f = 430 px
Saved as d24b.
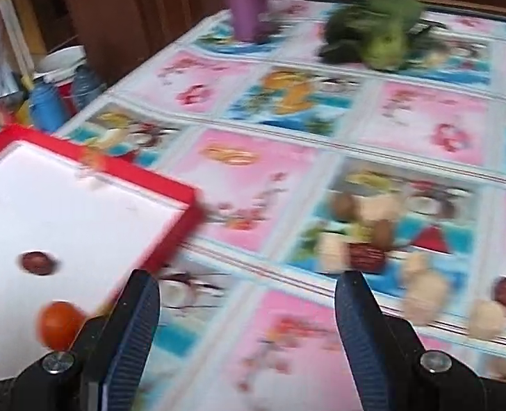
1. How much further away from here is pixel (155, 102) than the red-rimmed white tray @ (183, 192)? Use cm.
15.4
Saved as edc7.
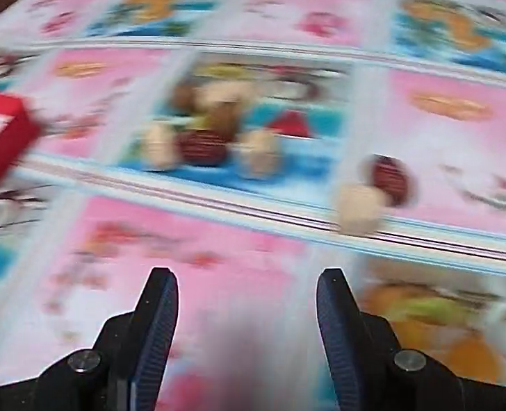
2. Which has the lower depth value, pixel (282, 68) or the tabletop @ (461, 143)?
tabletop @ (461, 143)
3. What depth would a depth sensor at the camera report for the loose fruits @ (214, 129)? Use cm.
23.5
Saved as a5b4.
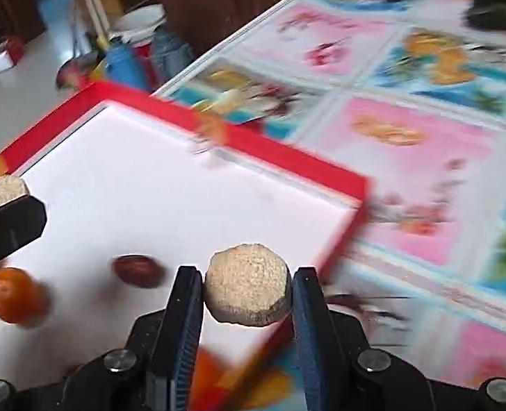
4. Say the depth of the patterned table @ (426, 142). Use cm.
28.0
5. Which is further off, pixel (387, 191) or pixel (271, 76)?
pixel (271, 76)
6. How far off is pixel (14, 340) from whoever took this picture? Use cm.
21.7
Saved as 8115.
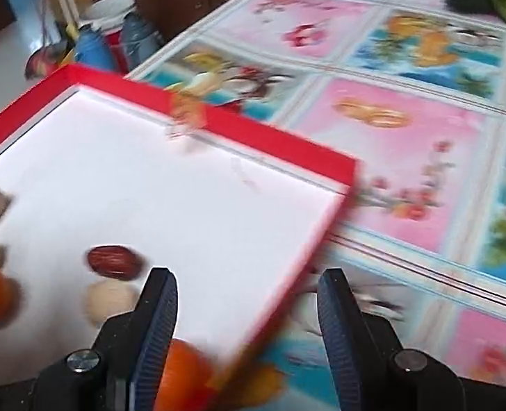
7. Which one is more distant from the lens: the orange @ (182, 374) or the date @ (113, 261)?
date
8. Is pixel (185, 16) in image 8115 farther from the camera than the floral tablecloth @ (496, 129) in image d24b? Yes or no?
Yes.
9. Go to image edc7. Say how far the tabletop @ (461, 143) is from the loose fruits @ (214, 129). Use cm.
14.3
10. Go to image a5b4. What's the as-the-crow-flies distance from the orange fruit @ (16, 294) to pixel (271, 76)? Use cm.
28.2
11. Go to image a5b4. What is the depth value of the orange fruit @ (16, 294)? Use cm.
21.1
